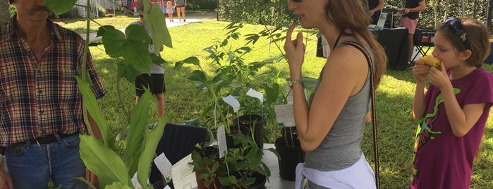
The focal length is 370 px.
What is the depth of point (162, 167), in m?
1.128
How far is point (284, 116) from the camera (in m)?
1.559
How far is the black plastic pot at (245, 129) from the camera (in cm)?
189.5
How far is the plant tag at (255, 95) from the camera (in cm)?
174.3
